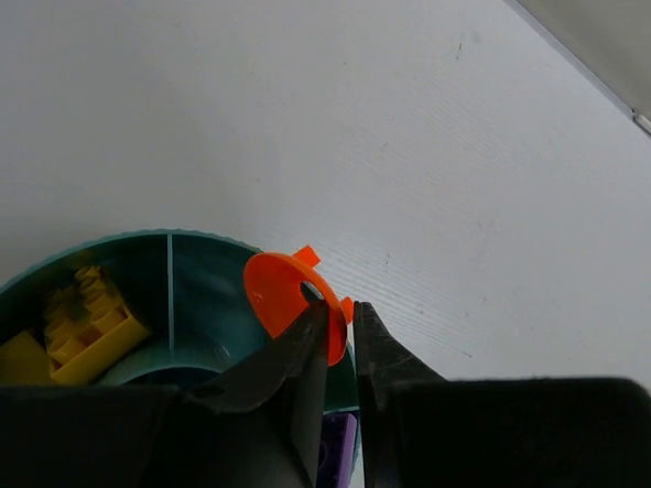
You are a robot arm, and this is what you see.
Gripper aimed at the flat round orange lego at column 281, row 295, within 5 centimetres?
Yes
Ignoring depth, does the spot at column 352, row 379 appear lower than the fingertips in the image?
Yes.
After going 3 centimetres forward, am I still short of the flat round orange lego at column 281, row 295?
No
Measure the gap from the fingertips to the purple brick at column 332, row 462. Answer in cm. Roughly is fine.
Measured at the fingertips, my distance to the purple brick at column 332, row 462 is 7 centimetres.
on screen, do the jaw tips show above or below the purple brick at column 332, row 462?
In the picture, the jaw tips are above the purple brick at column 332, row 462.
